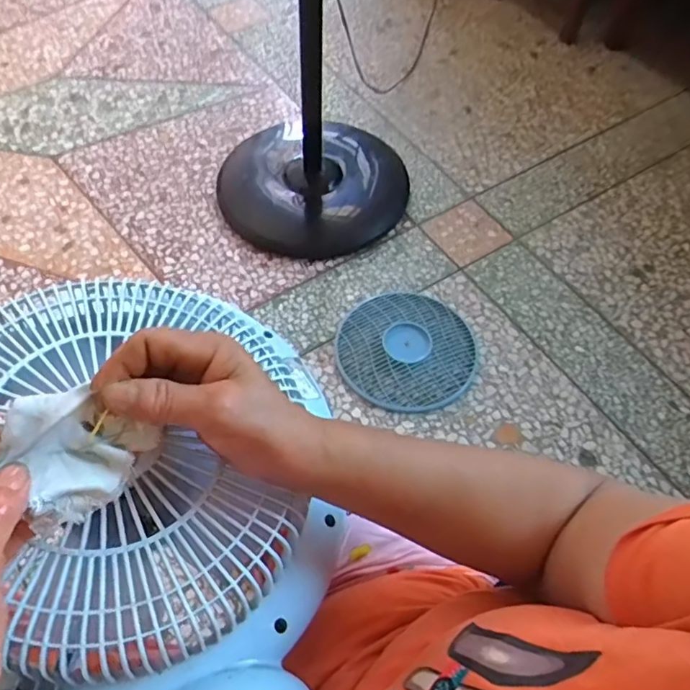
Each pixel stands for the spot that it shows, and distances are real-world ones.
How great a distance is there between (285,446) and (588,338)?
36.31 inches

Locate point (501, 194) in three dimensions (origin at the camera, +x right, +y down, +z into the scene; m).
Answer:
(0.333, -0.317, 1.252)

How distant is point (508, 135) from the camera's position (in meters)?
1.35

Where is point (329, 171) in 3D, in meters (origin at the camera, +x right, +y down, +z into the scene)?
(-0.038, -0.369, 1.235)

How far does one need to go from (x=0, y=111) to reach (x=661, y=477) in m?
1.67

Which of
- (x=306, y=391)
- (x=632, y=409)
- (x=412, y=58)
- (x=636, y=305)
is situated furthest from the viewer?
(x=412, y=58)

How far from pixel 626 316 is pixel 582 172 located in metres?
0.36

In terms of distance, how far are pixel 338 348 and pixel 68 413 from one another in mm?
787

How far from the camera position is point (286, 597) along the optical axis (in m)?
0.37

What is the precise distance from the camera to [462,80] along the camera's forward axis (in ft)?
4.78

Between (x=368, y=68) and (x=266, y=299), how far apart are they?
29.69 inches

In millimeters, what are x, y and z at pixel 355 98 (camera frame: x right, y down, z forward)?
(20, -601, 1434)

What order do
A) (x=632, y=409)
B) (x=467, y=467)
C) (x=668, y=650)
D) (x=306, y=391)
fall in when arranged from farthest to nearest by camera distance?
(x=632, y=409)
(x=306, y=391)
(x=467, y=467)
(x=668, y=650)

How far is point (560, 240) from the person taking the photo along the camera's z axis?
118.7 cm

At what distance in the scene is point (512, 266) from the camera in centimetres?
115.1

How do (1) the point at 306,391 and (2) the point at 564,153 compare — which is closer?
(1) the point at 306,391

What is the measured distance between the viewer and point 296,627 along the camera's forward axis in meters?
0.37

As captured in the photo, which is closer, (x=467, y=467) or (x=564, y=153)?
(x=467, y=467)

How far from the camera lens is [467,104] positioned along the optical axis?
1.41 meters

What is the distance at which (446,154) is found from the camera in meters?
1.33

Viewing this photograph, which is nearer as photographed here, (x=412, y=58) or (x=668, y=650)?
(x=668, y=650)

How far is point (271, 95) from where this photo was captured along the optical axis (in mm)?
1419

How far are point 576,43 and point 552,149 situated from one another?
0.38 m
